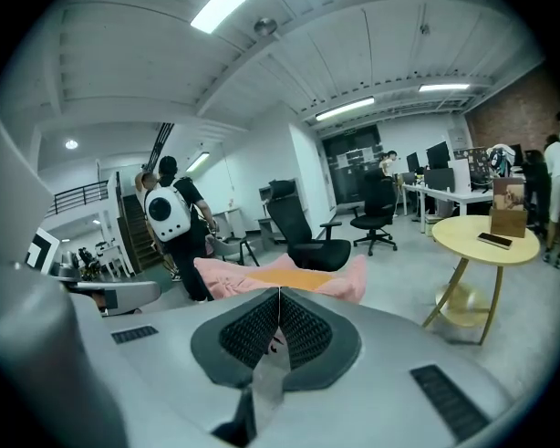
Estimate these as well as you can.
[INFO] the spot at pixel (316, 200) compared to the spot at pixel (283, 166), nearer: the spot at pixel (283, 166)
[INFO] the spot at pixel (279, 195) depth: 132 cm
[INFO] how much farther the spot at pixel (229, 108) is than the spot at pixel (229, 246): 40 cm
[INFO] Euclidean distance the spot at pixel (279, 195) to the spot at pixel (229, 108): 211 cm
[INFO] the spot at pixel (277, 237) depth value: 292 cm
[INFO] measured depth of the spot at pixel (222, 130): 262 cm
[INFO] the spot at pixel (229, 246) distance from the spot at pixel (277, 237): 147 cm
